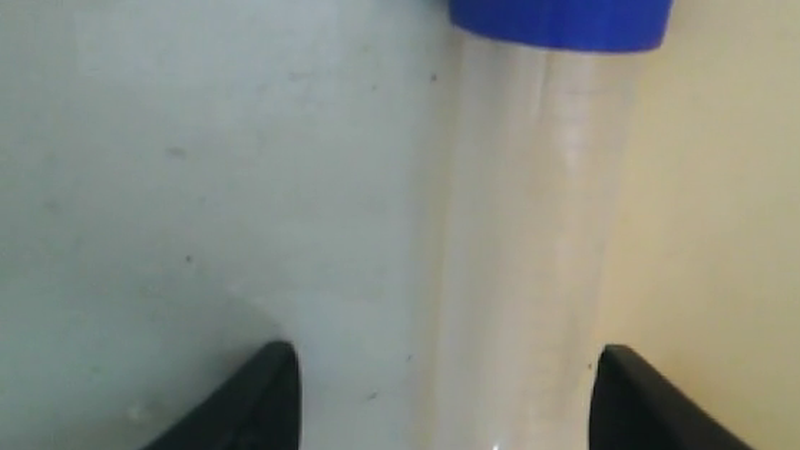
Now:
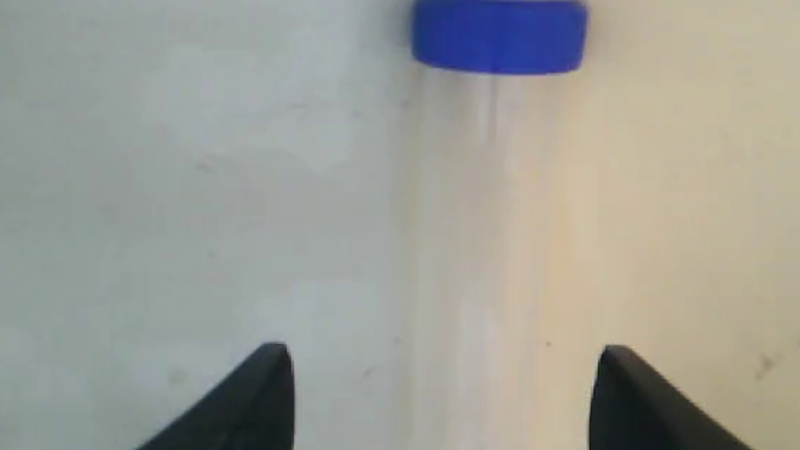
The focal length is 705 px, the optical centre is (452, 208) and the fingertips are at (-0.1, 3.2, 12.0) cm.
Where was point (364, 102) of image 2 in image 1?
[383, 73]
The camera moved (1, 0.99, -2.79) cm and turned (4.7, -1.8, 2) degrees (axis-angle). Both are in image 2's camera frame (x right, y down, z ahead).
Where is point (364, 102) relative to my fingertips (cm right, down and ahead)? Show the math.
Same point in image 1: (383, 73)
Lens distortion: small
Without the rotation = (383, 73) rotated by (-4.7, 1.8, -2) degrees = (402, 134)
Disparity in x = 402 - 364 = 38 px
Pixels from centre = 402 - 452 = -50 px
Depth = (focal length * move right - pixels from centre * move ahead) / disparity = (705 * 1 - (-50) * (-2.79)) / 38 = (705 - 139.5) / 38 = 565.5 / 38 = 14.9 cm
Right of the camera = (x - centre x) * depth / focal length = (364 - 452) * 14.9 / 705 = -1.9 cm
Down from the camera = (y - centre y) * depth / focal length = (102 - 208) * 14.9 / 705 = -2.2 cm
From the fingertips = (right, down, depth) - fingertips = (-1.9, -2.2, 14.9) - (-0.1, 3.2, 12.0) = (-1.8, -5.4, 2.9) cm
Between the fingers? no
